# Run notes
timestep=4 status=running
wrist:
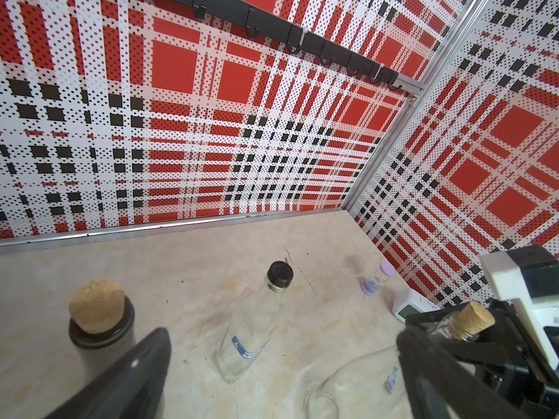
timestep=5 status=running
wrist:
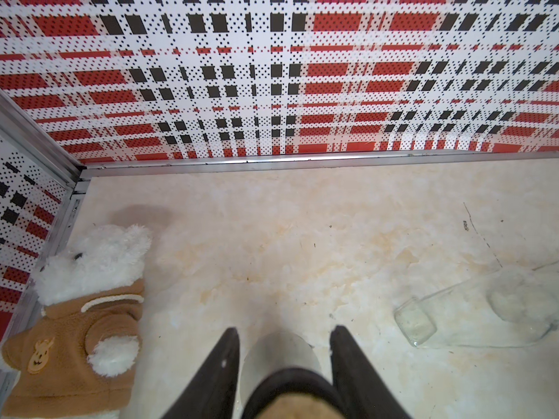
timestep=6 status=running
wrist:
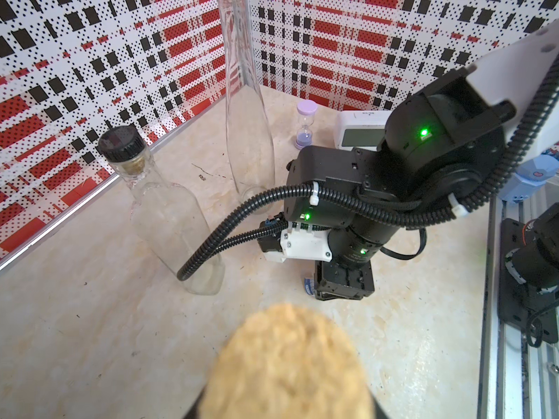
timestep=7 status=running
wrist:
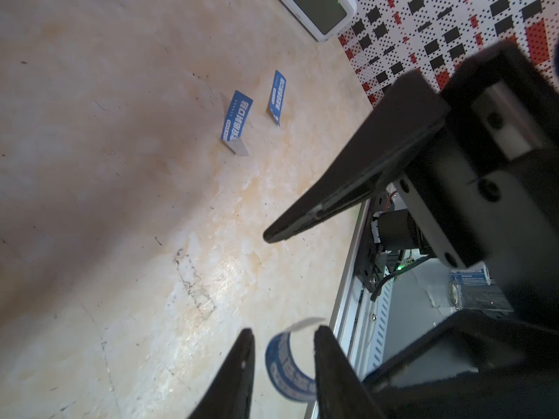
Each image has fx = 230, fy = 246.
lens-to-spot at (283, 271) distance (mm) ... 259
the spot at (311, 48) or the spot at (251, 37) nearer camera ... spot at (251, 37)
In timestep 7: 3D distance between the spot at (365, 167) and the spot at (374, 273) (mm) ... 324
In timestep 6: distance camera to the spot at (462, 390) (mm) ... 306
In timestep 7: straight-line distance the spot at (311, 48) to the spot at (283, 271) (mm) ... 343
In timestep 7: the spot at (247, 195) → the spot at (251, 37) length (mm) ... 195
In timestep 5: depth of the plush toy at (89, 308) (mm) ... 290
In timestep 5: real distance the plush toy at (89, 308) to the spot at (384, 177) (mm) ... 530
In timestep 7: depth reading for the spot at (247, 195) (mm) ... 247
